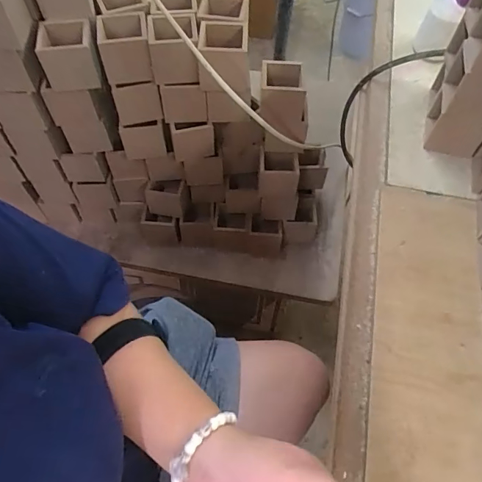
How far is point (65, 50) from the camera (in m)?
0.527
